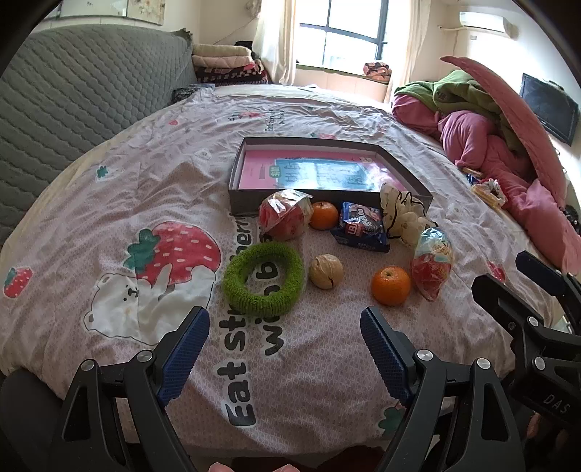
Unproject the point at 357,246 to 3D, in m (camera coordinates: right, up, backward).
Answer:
(0.079, 0.003, -0.245)

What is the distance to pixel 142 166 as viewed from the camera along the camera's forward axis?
359 mm

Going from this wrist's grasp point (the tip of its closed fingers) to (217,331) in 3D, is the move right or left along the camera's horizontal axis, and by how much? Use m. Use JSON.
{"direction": "left", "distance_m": 0.057}

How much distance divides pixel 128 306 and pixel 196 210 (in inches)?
6.16

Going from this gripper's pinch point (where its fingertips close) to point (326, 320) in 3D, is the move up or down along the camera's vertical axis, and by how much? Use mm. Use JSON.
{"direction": "down", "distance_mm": 27}

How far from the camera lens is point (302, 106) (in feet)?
2.429

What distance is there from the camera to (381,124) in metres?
0.692

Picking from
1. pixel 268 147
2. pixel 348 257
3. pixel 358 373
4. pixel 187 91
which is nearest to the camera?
pixel 358 373

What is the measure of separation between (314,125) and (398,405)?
26.78 inches

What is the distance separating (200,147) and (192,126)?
7.74 inches

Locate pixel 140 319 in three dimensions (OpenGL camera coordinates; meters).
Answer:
(-0.137, -0.066, -0.170)

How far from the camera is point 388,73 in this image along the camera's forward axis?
6.910 ft

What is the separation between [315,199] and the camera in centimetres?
27.3

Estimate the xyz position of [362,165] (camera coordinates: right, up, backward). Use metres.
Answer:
(0.153, 0.168, -0.414)

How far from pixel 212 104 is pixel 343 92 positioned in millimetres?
2486

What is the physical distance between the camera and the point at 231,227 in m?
0.255

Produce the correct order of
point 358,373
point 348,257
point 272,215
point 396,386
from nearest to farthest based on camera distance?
point 396,386 < point 358,373 < point 272,215 < point 348,257

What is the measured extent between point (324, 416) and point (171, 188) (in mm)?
360

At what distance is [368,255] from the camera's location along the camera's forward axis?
9.62 inches

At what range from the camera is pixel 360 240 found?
0.237m

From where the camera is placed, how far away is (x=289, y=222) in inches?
8.55

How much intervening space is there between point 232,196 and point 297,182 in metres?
0.120

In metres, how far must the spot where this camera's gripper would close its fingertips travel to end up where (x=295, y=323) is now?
0.059

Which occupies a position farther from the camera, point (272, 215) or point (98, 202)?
point (98, 202)

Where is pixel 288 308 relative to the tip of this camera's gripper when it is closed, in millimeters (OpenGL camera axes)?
(1, -15, -53)

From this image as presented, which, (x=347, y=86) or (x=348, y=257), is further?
(x=347, y=86)

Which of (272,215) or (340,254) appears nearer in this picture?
(272,215)
